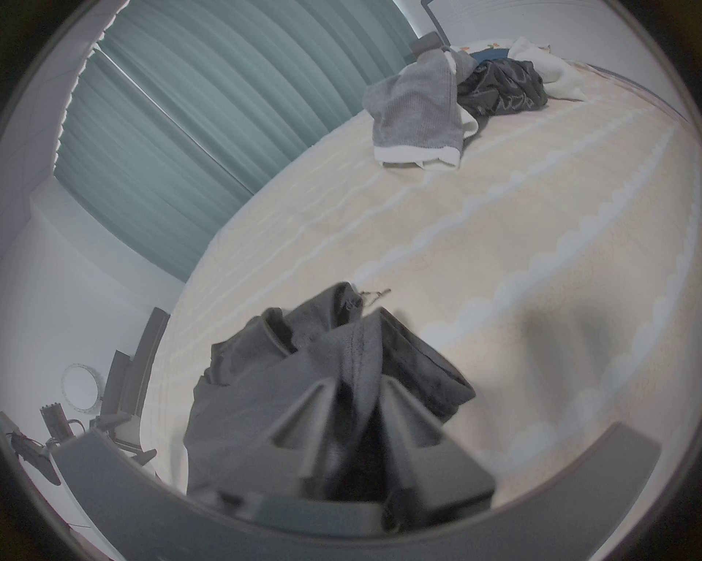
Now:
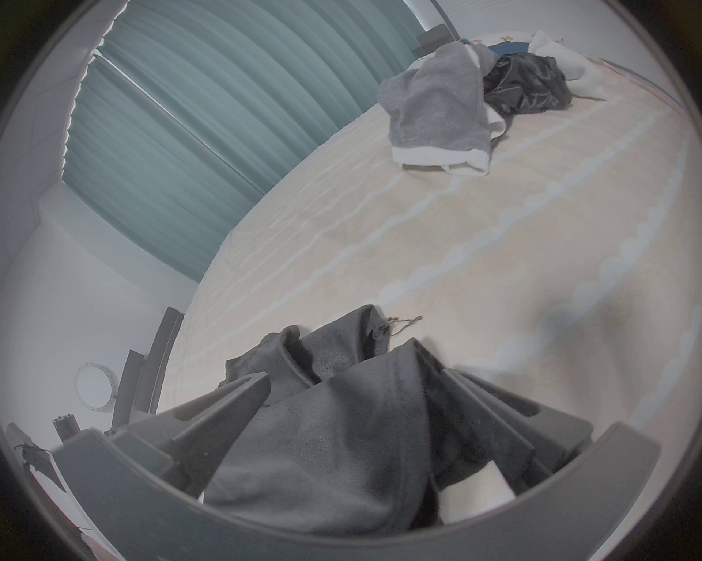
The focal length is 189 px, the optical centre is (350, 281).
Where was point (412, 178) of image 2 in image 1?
[391, 174]
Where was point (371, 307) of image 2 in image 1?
[346, 284]
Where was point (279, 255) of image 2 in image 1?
[266, 248]
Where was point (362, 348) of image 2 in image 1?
[336, 318]
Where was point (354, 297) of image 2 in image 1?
[332, 278]
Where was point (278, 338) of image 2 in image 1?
[261, 317]
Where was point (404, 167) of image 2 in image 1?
[384, 164]
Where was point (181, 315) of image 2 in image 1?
[167, 315]
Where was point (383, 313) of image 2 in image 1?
[356, 289]
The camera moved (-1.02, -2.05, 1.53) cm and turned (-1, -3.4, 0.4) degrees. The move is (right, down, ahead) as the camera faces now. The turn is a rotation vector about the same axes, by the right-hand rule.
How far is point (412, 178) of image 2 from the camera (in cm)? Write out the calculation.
In image 1: (391, 174)
Lens distortion: too large to triangulate
Depth by eye ≈ 21.3 cm
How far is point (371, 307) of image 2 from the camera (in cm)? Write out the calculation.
In image 1: (346, 284)
Lens distortion: small
Corrected for the turn = (346, 284) rotated by (1, 3.4, -0.4) degrees = (357, 281)
Disparity in y = 281 - 307 = -26 px
Pixels from centre = 281 - 281 = 0 px
Depth = (focal length · move down - pixels from centre · move ahead) / disparity = (189 · (-2.05) - 0 · 1.53) / (-26) = (-387.45 - 0) / (-26) = -387.45 / (-26) = 14.9 cm
